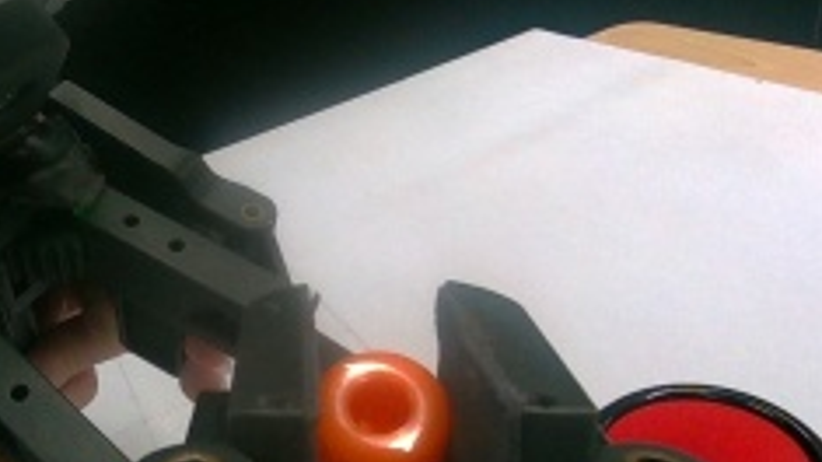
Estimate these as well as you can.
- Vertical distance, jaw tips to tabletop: 0.120 m
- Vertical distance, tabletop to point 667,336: 0.000 m
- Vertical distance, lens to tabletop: 0.189 m
